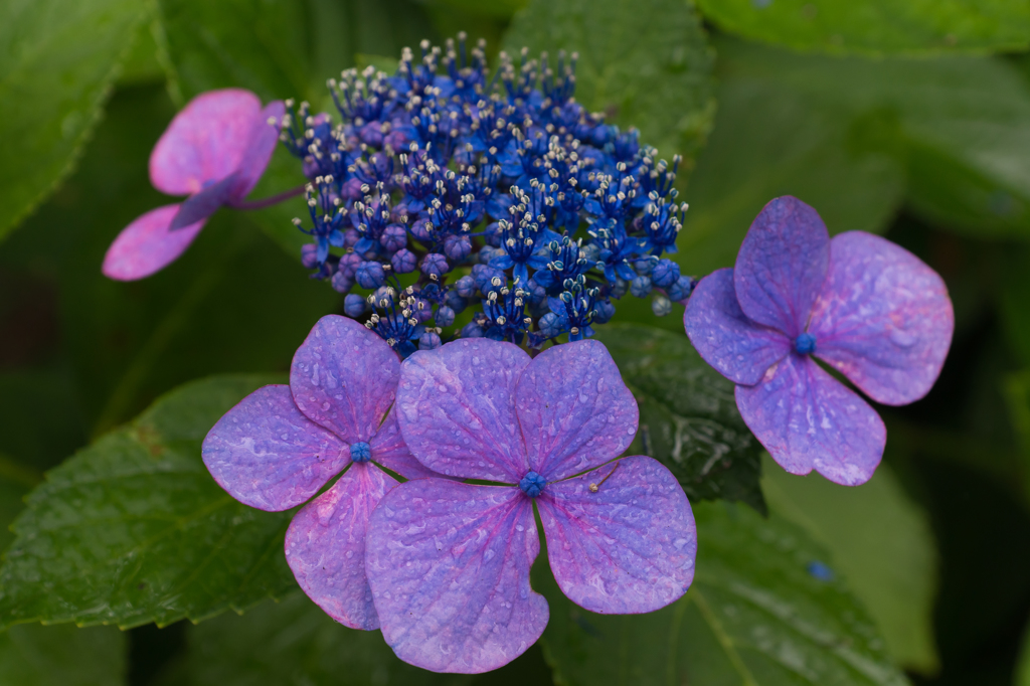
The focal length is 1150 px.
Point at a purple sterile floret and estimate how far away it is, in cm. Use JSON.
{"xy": [492, 526], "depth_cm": 14.0}
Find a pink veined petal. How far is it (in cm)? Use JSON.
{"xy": [456, 573], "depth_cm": 13.7}
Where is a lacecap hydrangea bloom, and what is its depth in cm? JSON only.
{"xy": [481, 203], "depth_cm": 15.4}
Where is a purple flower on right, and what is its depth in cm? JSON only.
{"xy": [827, 326], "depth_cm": 16.2}
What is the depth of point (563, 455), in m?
0.141
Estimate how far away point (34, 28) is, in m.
0.206
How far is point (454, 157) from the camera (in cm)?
16.2
